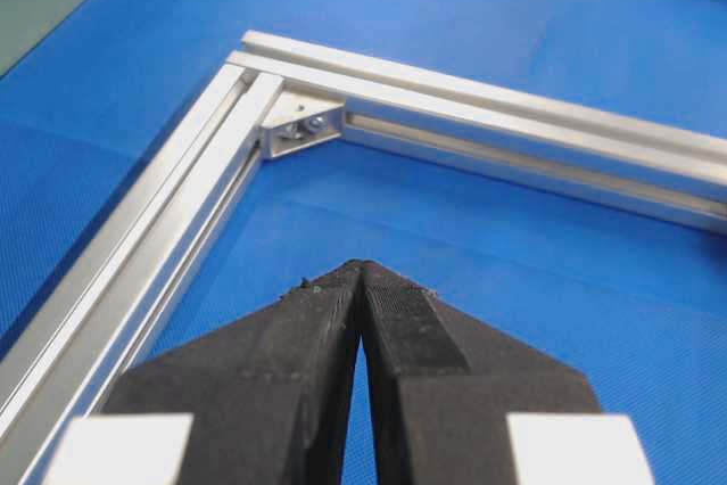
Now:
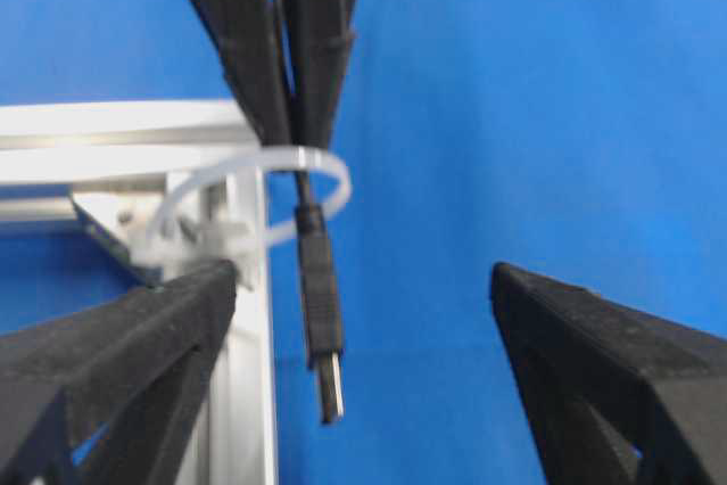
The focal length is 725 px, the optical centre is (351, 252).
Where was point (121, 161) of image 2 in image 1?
out of view
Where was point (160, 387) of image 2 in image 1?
on the gripper
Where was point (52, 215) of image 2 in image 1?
[716, 215]
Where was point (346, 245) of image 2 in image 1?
out of view
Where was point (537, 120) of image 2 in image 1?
out of view
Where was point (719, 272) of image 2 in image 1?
out of view
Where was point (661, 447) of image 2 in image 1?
on the gripper
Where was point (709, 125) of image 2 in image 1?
out of view
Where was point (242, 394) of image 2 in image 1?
out of view
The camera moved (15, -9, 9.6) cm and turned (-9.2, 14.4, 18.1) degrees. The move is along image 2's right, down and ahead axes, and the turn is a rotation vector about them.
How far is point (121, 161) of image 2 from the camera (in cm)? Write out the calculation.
Match in image 1: out of view, so can't triangulate
Estimated depth ~ 21.9 cm
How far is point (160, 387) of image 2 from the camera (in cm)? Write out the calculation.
Match in image 1: it moves with the camera, so can't triangulate
Estimated depth ~ 12.5 cm
